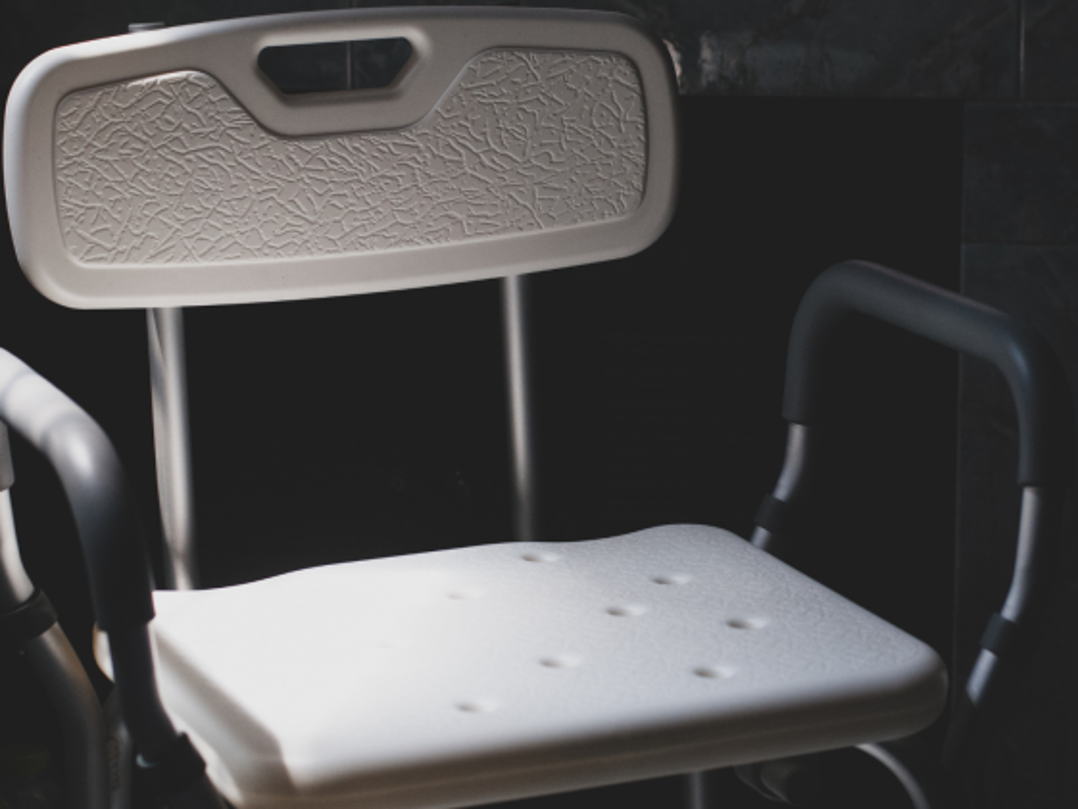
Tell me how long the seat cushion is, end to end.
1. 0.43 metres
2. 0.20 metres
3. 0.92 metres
1. 0.43 metres
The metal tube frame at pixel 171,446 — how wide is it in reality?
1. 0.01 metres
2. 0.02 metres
2. 0.02 metres
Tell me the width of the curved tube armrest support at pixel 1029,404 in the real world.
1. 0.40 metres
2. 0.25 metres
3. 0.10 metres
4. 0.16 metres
2. 0.25 metres
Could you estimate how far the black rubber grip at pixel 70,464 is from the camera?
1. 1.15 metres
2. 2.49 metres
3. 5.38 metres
1. 1.15 metres
